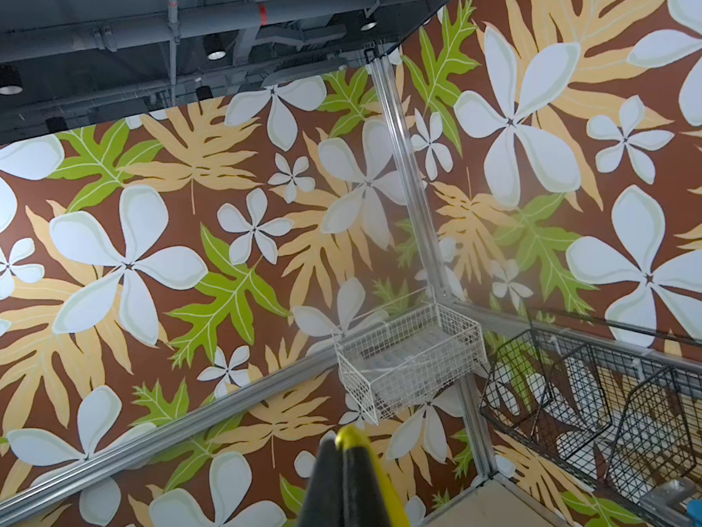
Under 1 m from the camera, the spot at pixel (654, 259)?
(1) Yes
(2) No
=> 1
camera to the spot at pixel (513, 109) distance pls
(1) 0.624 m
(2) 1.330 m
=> 1
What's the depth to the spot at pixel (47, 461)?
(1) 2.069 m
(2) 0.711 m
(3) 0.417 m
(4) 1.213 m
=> 2
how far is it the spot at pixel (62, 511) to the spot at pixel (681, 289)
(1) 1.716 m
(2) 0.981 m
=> 2
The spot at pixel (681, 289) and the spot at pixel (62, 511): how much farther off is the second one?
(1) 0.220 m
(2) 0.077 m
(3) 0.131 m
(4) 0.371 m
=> 1
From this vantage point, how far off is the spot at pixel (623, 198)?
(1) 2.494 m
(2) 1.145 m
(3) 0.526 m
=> 3
